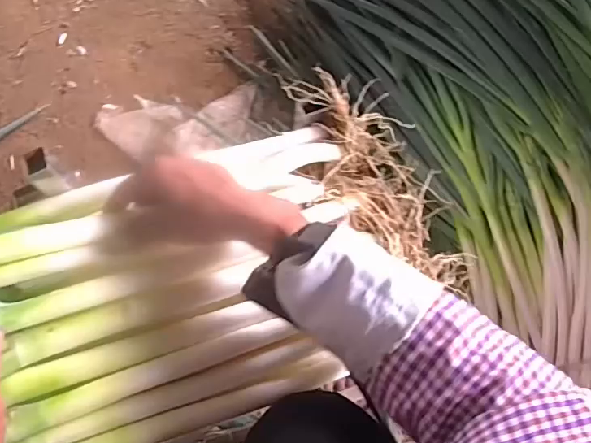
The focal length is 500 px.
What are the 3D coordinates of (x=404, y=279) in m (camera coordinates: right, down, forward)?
(0.073, 0.037, 0.327)

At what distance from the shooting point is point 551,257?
0.717 meters

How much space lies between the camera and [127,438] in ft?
1.196

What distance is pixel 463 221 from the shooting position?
2.614 ft

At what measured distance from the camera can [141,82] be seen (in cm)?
93.4

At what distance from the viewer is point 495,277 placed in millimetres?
756

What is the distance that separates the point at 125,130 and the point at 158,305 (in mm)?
575

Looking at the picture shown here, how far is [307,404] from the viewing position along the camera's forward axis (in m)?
0.372

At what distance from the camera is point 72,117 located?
907 mm

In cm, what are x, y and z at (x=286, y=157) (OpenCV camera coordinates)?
(-0.8, -6.6, 51.5)

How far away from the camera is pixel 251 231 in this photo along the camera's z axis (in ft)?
1.183

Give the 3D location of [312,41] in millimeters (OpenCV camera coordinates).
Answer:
(42, -352, 936)

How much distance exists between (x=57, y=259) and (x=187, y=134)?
1.709ft

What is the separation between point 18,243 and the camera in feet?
1.241
